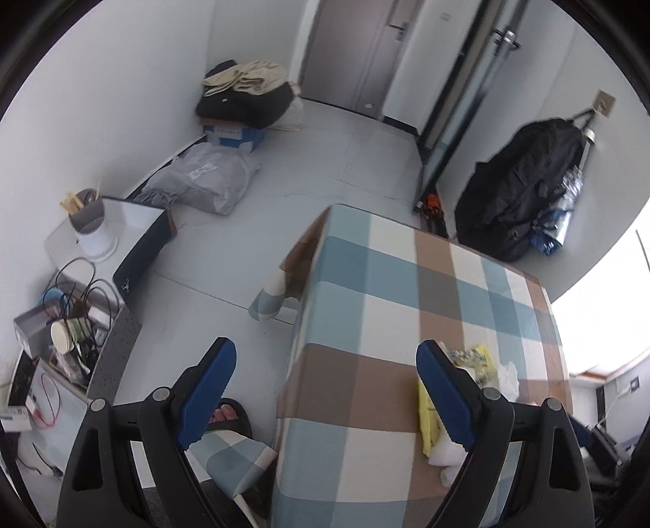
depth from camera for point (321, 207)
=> 100.6 centimeters
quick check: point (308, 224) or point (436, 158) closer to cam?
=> Point (308, 224)
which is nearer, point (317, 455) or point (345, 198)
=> Point (317, 455)
